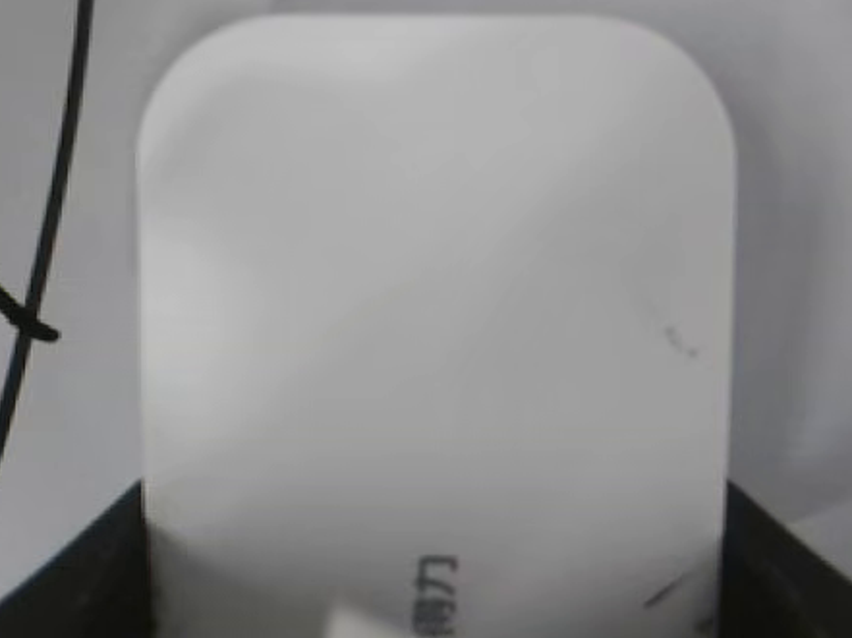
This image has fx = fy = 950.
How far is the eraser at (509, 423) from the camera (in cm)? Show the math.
Physical size ≈ 6.1 cm
Opposite edges: (143, 423), (729, 423)
Apparent size = 729 - 143 = 586 px
Distance from the camera = focal length × physical size / apparent size = 950 × 6.1 / 586 = 9.9 cm
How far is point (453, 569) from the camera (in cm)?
9.9
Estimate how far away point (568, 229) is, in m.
0.096
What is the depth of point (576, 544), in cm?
9.9
